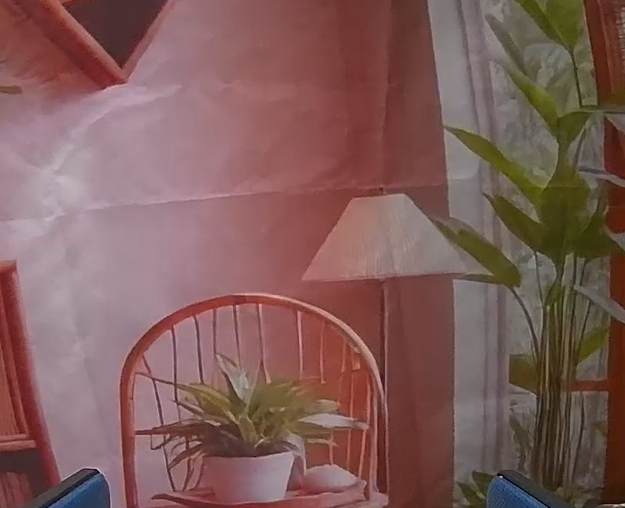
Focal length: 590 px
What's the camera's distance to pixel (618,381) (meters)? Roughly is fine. about 0.89 meters
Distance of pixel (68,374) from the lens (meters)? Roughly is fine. about 0.84 meters
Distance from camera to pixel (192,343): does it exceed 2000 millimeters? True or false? false
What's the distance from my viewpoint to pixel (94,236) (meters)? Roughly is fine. about 0.83 meters
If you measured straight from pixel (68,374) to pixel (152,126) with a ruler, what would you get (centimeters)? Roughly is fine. about 40 centimeters
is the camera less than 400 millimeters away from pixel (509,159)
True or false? false
